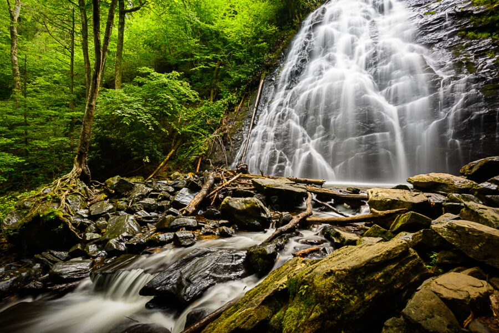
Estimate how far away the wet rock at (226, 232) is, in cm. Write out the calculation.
Endpoints: (218, 231), (235, 231)
True size: about 38.0 cm
Apparent size = 235 - 218 = 17 px
Focal length: about 190 px
Depth = focal length * true size / apparent size = 190 * 38.0 / 17 = 424.7 cm
